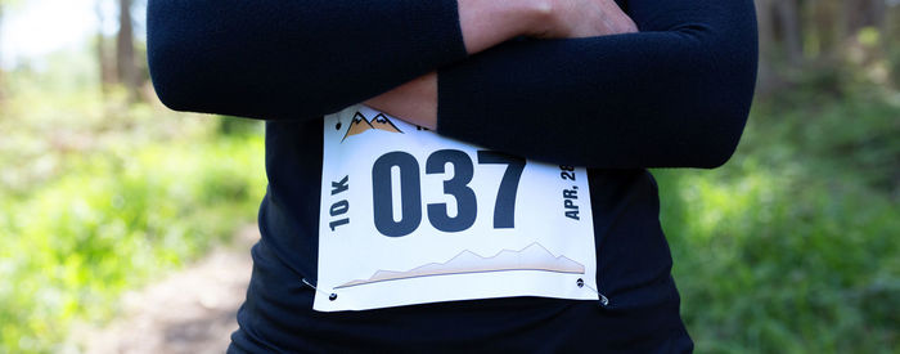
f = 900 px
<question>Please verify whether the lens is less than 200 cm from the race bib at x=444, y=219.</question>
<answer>yes</answer>
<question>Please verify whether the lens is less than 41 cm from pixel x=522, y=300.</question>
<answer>no</answer>
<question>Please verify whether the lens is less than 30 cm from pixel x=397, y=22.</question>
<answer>no</answer>
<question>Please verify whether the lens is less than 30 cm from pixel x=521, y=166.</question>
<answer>no</answer>
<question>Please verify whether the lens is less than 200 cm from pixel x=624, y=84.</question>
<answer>yes</answer>
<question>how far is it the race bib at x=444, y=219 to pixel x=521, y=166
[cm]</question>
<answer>7.7 cm</answer>
